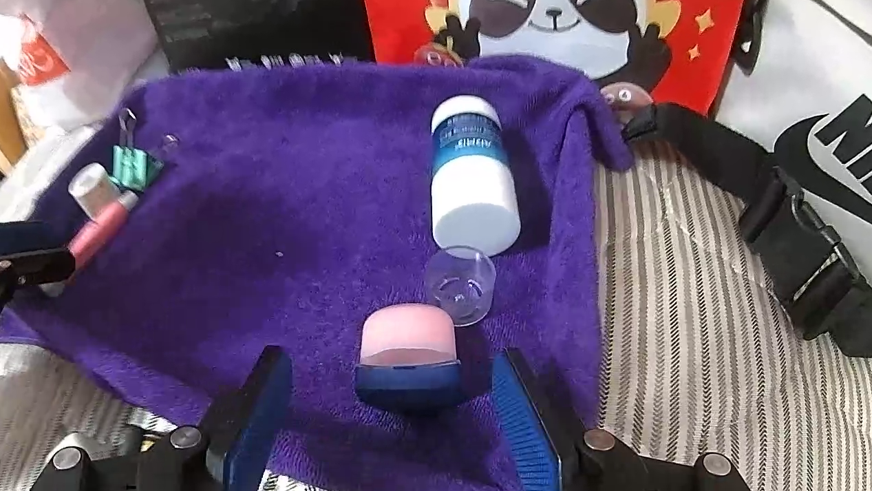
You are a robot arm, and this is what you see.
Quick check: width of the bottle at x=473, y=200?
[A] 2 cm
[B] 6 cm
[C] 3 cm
[C]
